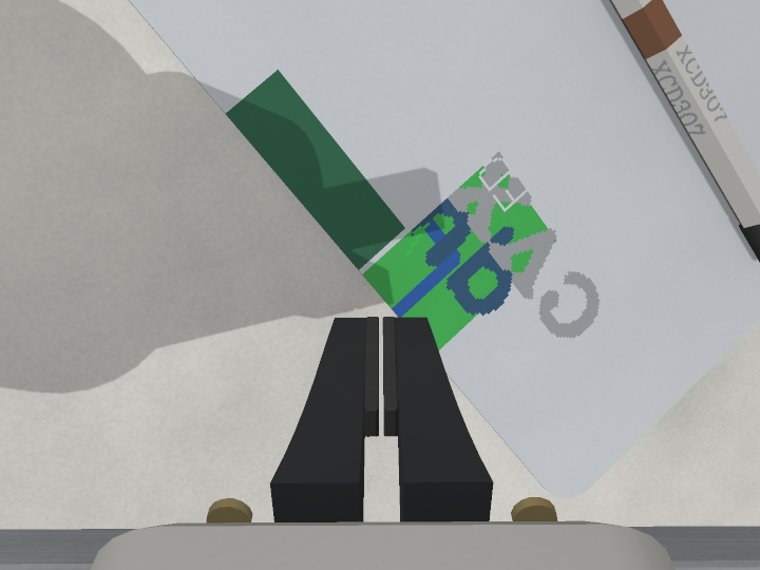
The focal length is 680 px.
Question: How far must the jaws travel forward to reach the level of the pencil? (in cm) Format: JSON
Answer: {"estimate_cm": 3.4}

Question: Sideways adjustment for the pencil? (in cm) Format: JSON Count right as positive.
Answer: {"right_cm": 6.7}

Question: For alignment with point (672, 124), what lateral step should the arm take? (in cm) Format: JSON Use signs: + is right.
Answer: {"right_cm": 6.6}

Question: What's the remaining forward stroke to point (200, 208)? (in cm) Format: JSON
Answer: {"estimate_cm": 0.8}

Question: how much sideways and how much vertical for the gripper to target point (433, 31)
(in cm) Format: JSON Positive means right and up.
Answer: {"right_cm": 1.0, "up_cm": 5.0}

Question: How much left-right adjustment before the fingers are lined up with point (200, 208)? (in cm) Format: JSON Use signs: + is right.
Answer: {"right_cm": -3.4}

